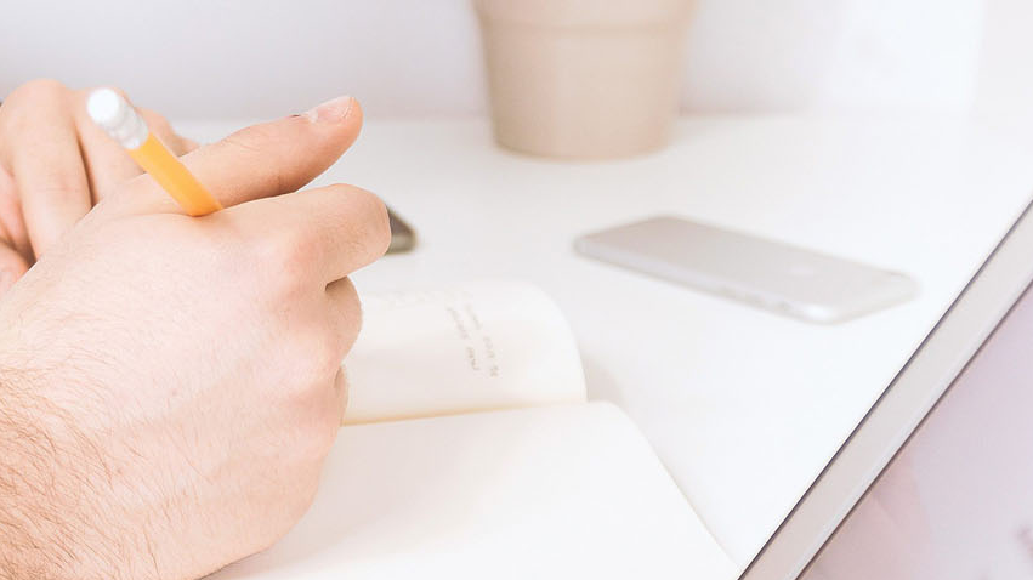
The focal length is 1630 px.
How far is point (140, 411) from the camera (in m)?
0.356
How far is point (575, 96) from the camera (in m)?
0.699
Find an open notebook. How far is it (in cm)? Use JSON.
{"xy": [389, 550], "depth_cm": 36.8}
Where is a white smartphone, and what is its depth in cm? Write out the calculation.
Location: (749, 268)
Edge pixels: (579, 238), (913, 296)
Span in pixels = √((913 − 579)² + (296 − 238)²) = 339 px
True span ≈ 11.6 cm
Depth = focal length × true span ÷ span in pixels = 1630 × 11.6 ÷ 339 = 55.8 cm
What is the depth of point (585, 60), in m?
0.695
